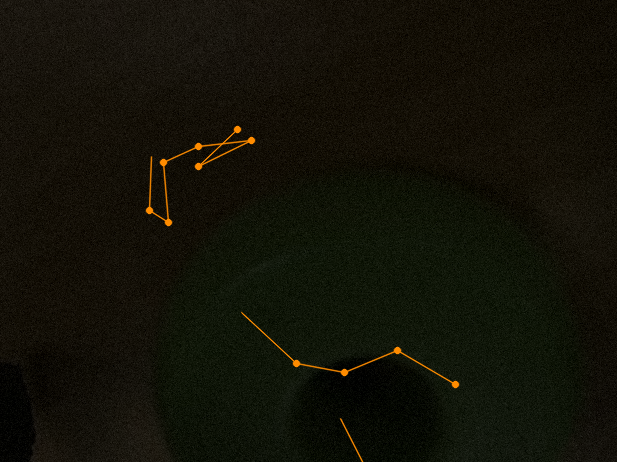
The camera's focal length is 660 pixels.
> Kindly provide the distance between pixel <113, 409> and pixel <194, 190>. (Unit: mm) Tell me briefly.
Straight line: 39 millimetres.
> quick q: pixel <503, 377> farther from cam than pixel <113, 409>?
Nope.
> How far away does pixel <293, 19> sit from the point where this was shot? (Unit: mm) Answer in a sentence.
I'd estimate 77 millimetres.
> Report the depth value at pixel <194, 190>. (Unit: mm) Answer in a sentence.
The depth is 87 millimetres.
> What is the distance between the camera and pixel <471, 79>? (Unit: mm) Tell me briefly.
80 millimetres.
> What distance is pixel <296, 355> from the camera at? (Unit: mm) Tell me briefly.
74 millimetres, roughly.
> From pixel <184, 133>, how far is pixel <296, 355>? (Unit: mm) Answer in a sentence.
That's roughly 31 millimetres.
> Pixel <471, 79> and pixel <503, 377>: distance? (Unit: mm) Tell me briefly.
35 millimetres
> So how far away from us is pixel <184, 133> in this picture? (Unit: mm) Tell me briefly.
84 millimetres or so.
